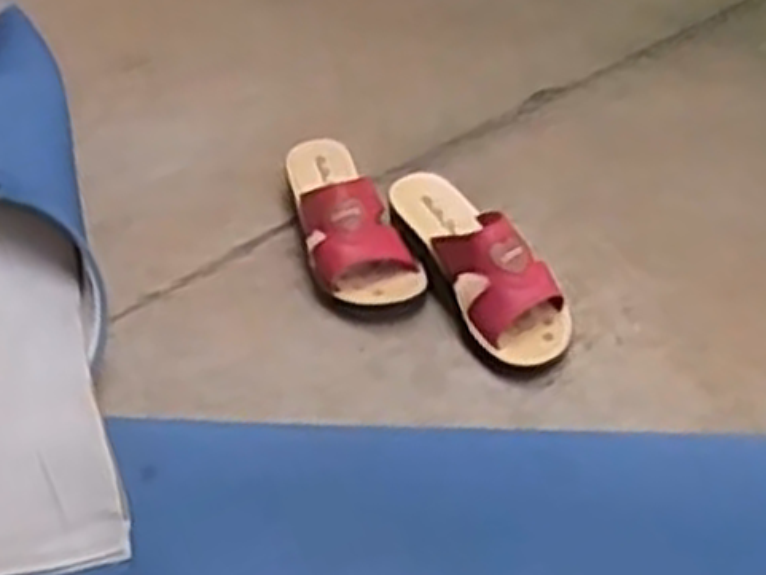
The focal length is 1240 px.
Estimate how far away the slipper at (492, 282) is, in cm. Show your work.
Edge pixels: (425, 171), (549, 366)
Physical size parallel to the image plane: about 19.8 cm
Size in the image = sqrt((549 - 425)^2 + (366 - 171)^2) = 231 px
Depth = focal length * physical size / size in the image = 1240 * 19.8 / 231 = 106.3 cm
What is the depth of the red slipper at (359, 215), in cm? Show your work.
Edge pixels: (294, 145), (387, 307)
Physical size parallel to the image plane: about 16.9 cm
Size in the image = sqrt((387 - 294)^2 + (307 - 145)^2) = 187 px
Depth = focal length * physical size / size in the image = 1240 * 16.9 / 187 = 112.1 cm
